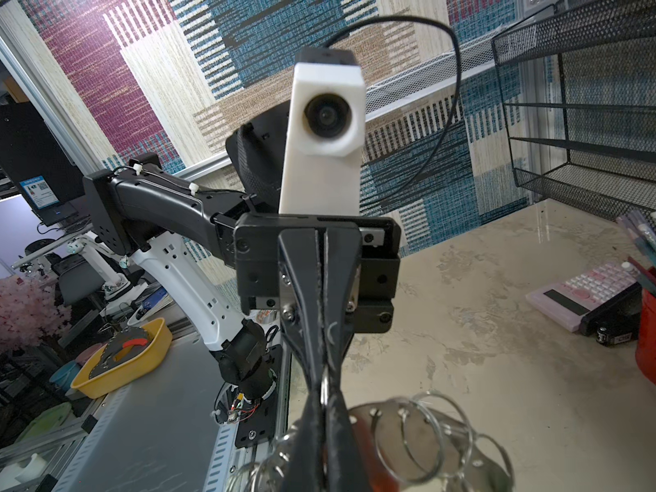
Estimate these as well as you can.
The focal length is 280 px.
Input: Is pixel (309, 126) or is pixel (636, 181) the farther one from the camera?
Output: Pixel (636, 181).
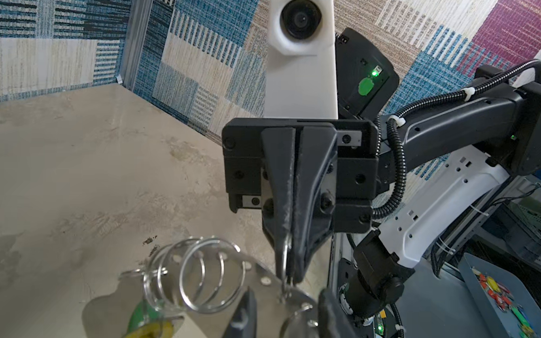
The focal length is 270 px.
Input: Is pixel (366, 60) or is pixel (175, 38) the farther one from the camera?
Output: Pixel (175, 38).
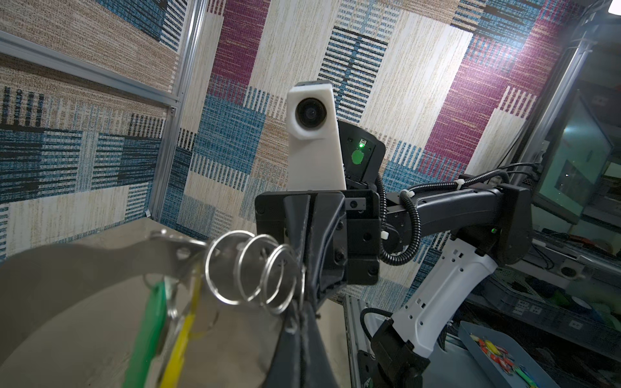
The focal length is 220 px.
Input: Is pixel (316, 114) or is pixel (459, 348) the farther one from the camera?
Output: Pixel (459, 348).
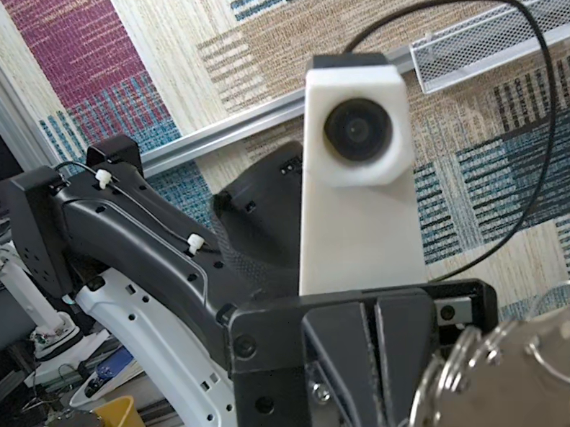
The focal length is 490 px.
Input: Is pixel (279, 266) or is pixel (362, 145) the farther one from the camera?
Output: Pixel (279, 266).
